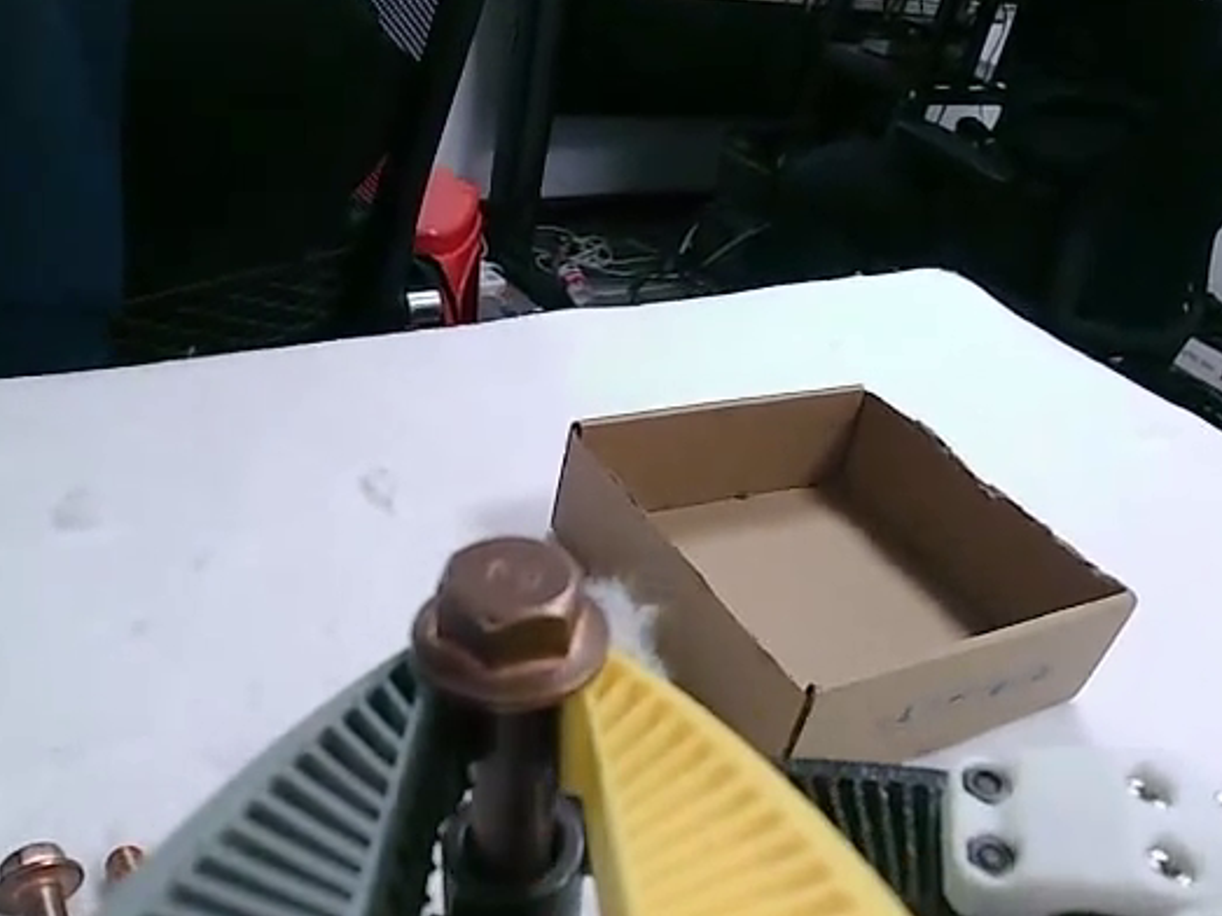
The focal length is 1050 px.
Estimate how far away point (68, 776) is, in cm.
32.4
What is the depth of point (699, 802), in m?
0.10
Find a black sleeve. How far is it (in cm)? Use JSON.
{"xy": [512, 900], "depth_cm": 13.5}
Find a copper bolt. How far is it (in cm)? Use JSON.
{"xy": [508, 611], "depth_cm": 11.4}
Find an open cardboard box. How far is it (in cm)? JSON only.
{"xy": [940, 655], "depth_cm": 34.4}
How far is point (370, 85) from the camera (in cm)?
74.6
